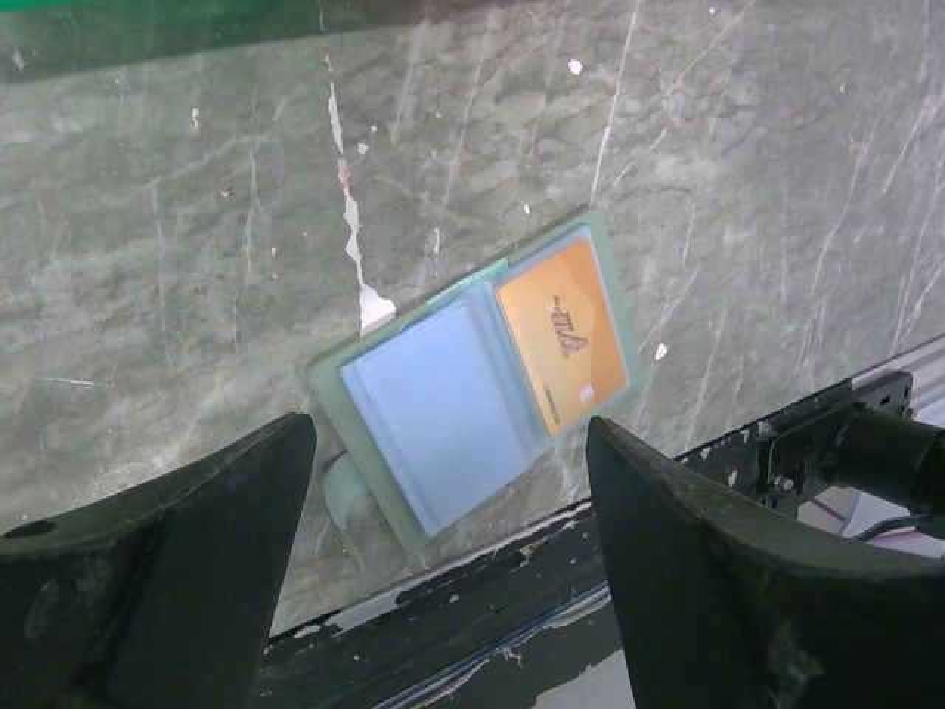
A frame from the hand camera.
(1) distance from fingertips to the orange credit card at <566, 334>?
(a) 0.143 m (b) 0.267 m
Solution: a
